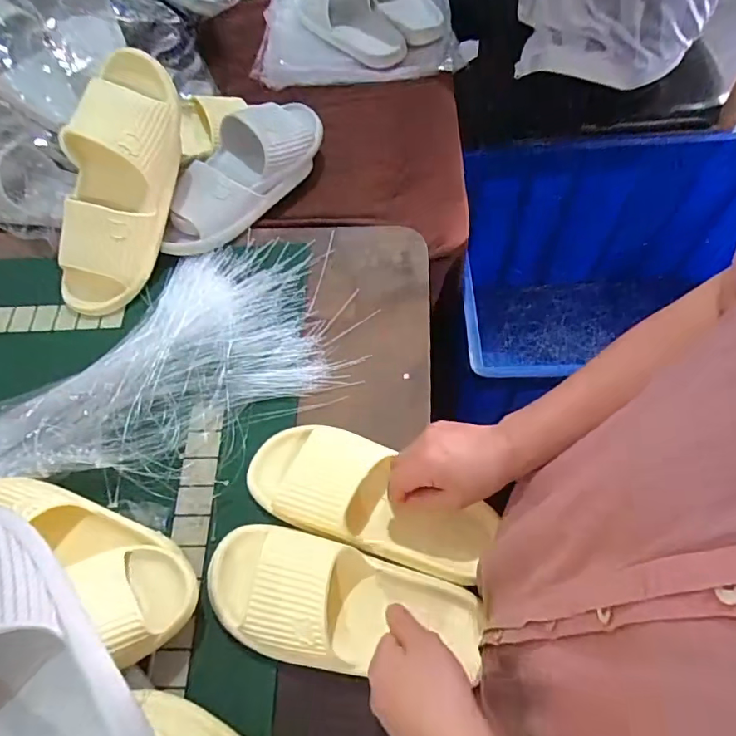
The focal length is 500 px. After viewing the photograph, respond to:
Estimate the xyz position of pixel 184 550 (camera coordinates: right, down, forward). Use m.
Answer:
(-0.189, 0.187, 0.514)

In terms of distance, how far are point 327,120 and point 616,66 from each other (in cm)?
49.3

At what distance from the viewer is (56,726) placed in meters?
0.347

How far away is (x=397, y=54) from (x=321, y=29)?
0.146 meters

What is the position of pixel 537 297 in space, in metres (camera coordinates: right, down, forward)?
(0.414, -0.172, 1.225)

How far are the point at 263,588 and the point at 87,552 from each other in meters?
0.176

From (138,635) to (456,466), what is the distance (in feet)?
0.981

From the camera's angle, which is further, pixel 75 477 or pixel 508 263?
pixel 508 263

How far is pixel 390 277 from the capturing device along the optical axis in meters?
0.637

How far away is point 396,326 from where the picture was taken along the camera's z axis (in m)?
0.608

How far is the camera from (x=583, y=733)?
26.3 centimetres

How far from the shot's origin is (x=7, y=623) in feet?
1.111

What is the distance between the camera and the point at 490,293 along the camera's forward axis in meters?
1.219

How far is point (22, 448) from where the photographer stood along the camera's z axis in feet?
1.807

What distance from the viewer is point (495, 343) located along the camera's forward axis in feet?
3.854

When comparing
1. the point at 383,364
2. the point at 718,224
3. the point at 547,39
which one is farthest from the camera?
the point at 718,224

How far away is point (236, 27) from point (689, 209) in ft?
3.242

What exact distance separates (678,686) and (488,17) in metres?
1.152

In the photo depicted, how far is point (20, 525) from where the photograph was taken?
1.315 feet

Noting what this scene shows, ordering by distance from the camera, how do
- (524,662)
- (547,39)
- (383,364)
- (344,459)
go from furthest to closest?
(547,39), (383,364), (344,459), (524,662)

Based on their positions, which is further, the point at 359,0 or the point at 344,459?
the point at 359,0

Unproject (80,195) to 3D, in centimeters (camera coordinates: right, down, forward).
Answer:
(-35.9, -21.5, 62.6)

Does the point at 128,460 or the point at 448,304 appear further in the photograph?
the point at 448,304
